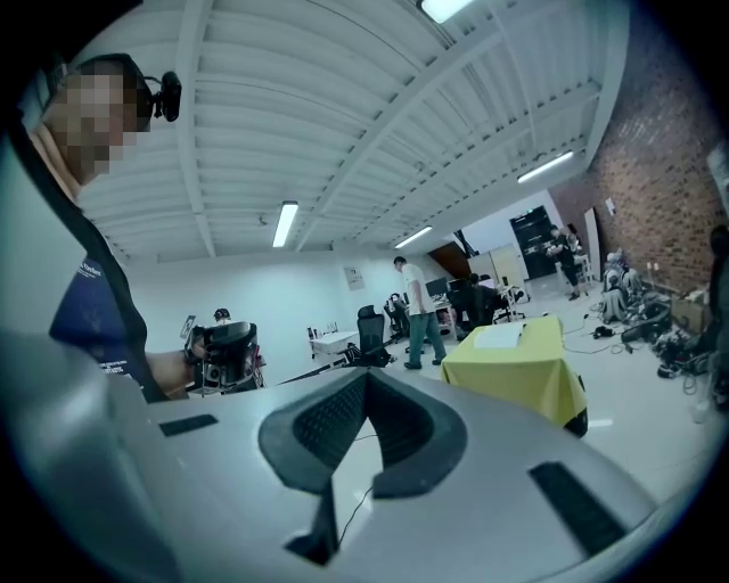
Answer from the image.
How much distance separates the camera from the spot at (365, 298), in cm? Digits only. 429.7
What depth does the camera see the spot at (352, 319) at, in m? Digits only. 3.953
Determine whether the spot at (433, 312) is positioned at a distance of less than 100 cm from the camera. no
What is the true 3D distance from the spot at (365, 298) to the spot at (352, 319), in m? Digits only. 0.642
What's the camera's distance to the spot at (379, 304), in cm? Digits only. 451.5
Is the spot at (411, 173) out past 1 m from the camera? yes
